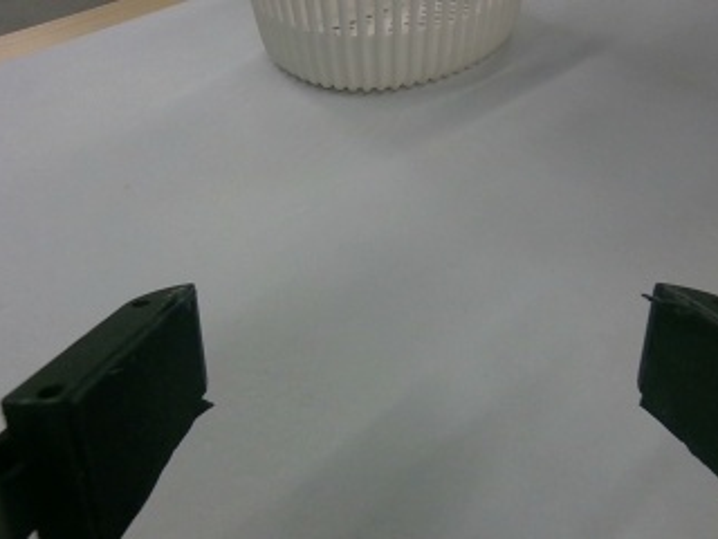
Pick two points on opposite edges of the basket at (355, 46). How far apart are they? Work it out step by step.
Actual size: about 12.4 cm
Edge pixels: (265, 44), (496, 44)
Apparent size = 496 - 265 = 231 px
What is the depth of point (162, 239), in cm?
19.3
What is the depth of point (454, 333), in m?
0.161
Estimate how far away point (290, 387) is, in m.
0.150
